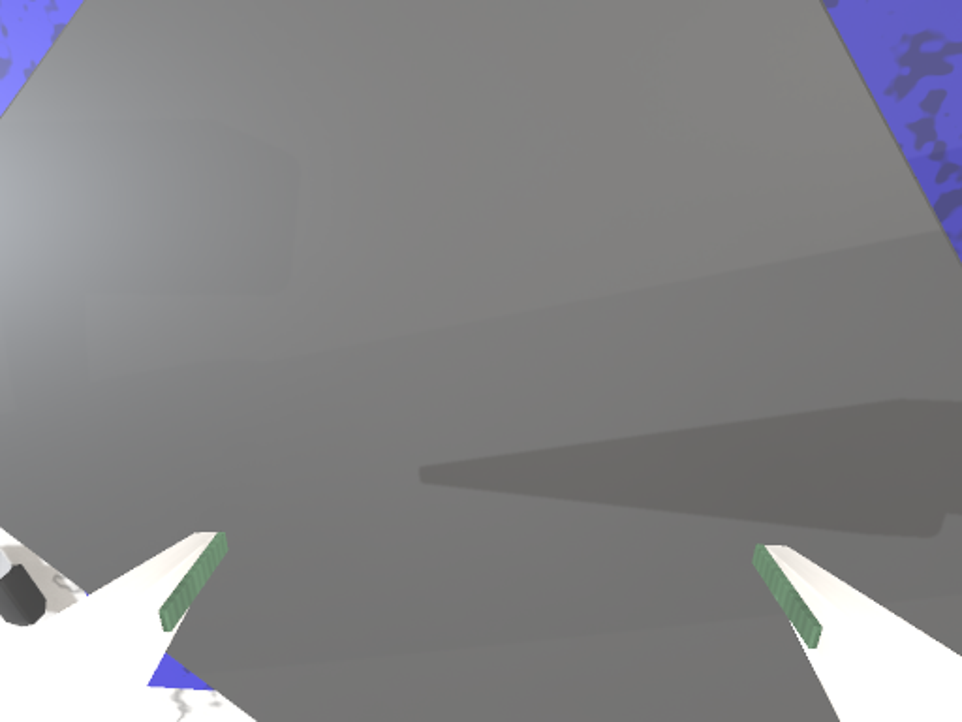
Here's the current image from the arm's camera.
- Homework: in the wrist camera image, how far above or below the gripper axis is the plug?
Options: 12.1 cm up | 12.1 cm down
- 12.1 cm down
- Which is closest to the pincers, the point at (203, 173) or the box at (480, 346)?
Options: the point at (203, 173) | the box
- the box
- In gripper-forward terms, how far away is the plug from the tips?
Options: 6.5 cm | 11.1 cm | 3.8 cm | 2.2 cm
- 11.1 cm
- From the wrist camera's point of view, how high or low is the point at (262, 40) relative to the gripper's aim?
Options: 8.5 cm up | 8.5 cm down
- 8.5 cm up
- Estimate the vertical offset, in the end effector's frame, from the end-effector axis to the point at (575, 566).
Options: 2.1 cm down | 2.1 cm up
- 2.1 cm down
- Tell me how much farther the gripper must advance to line up with the point at (262, 40). Give it in centimetres.
- 1.8 cm
- which way to nudge the arm for the point at (262, 40), left or right
Options: left | right
- left
- Does the end effector need a leftward or rightward shift to align with the plug?
Options: left | right
- left
